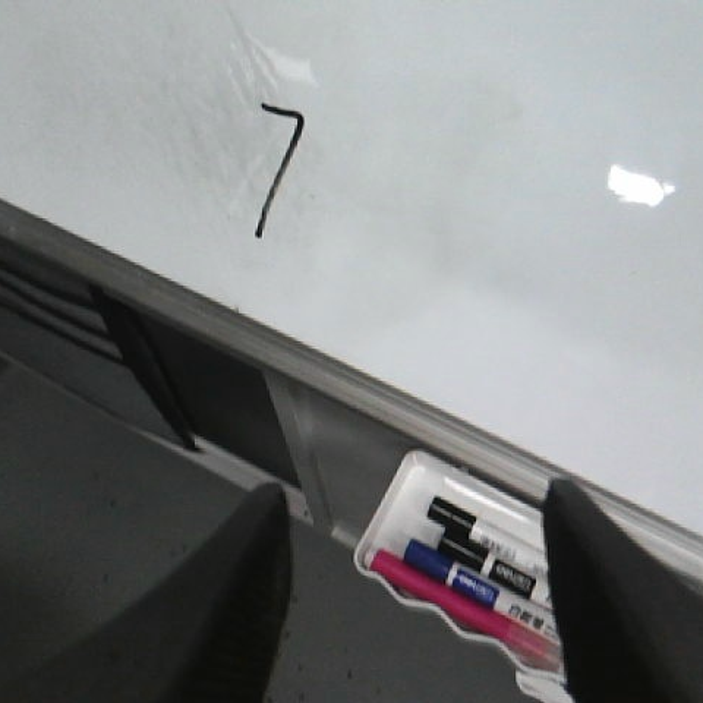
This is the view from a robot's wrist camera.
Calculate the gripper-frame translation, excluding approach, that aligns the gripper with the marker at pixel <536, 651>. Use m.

0.070 metres to the right, 0.254 metres down

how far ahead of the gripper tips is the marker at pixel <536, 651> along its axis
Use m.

0.236 metres

